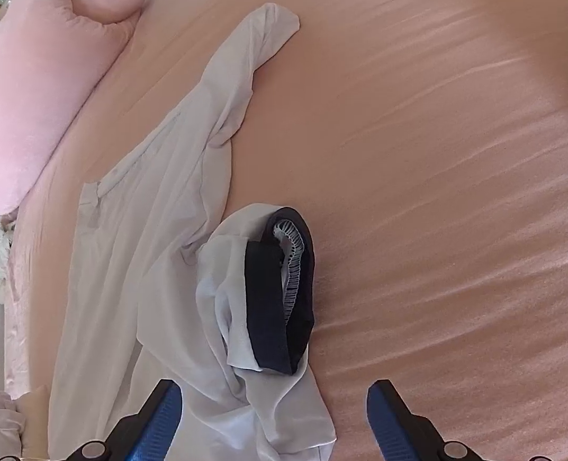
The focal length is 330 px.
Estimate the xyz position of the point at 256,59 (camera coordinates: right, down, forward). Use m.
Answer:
(-0.022, -0.150, 0.257)

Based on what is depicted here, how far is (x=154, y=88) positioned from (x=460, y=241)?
1.434 ft

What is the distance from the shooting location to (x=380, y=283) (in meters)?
0.152

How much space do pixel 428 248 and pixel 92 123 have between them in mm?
684

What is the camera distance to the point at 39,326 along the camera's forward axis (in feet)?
1.561

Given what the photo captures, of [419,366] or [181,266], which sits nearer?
[419,366]

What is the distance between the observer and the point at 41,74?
57.6 centimetres

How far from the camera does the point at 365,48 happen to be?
0.690 feet

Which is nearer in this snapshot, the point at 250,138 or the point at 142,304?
the point at 142,304

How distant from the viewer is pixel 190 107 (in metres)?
0.298

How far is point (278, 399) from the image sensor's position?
13.9 cm

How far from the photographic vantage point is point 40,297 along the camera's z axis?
507 millimetres

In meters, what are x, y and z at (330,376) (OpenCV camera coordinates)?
(0.023, 0.072, 0.150)

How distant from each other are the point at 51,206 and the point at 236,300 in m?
0.692

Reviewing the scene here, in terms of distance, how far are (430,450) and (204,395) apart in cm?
13.0

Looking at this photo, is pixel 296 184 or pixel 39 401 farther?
pixel 39 401

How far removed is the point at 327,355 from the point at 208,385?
2.65 inches

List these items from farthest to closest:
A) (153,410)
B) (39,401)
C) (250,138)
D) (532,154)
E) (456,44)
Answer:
(39,401) > (250,138) > (456,44) > (532,154) > (153,410)

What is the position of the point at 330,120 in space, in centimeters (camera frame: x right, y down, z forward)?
(3.0, -7.3, 20.5)

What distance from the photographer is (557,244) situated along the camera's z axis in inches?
4.22

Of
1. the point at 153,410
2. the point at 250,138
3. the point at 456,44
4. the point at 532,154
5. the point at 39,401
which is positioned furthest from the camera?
the point at 39,401

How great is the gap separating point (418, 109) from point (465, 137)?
1.32 inches

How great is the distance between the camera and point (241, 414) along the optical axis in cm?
14.7
